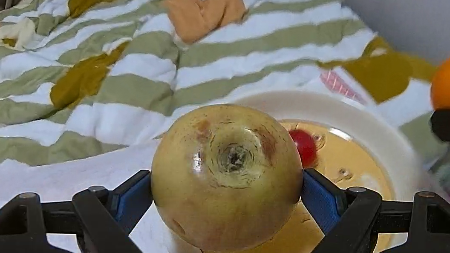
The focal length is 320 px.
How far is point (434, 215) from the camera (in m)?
0.08
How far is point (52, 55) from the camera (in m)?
0.73
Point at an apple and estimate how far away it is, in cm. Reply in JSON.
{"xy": [226, 166], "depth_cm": 11.9}
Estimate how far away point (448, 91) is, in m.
0.14
